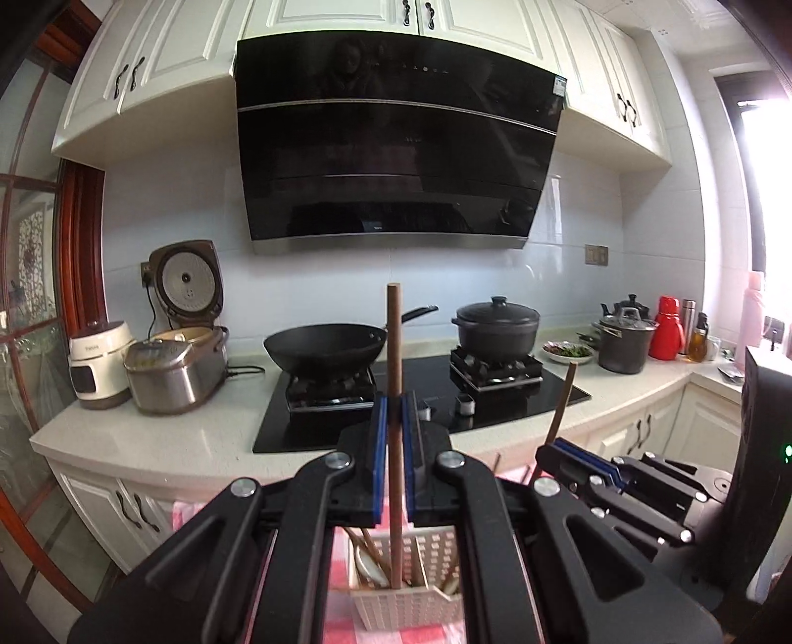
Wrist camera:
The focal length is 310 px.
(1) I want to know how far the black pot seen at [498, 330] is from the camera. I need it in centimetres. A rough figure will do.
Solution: 72cm
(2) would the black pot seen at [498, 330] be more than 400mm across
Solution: no
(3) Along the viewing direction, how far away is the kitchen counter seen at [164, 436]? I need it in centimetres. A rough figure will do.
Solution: 52cm
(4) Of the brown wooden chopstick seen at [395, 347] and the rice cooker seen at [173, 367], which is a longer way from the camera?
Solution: the rice cooker
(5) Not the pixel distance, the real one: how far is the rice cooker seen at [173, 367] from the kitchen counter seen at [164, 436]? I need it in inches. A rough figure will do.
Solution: 7in
